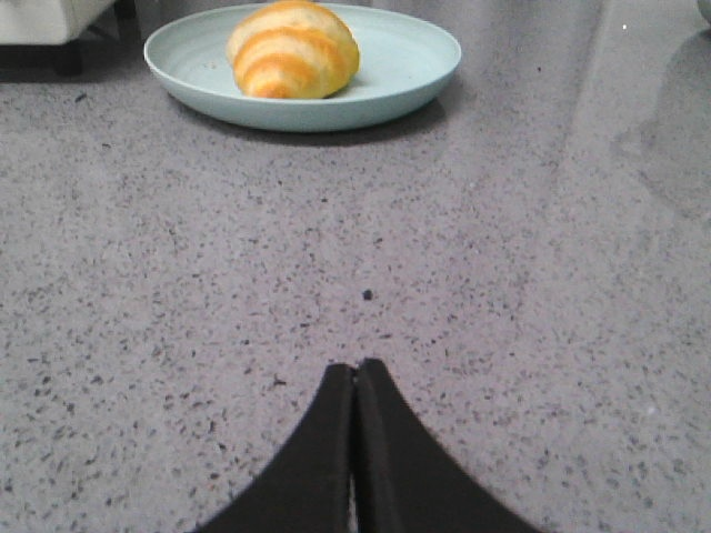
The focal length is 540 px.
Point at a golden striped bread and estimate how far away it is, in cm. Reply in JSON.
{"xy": [292, 49], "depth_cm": 31.4}
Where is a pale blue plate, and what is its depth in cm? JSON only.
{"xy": [411, 57], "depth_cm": 39.4}
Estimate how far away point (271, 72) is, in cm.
30.5
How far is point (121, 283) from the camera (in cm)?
20.2
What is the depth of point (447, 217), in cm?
24.4
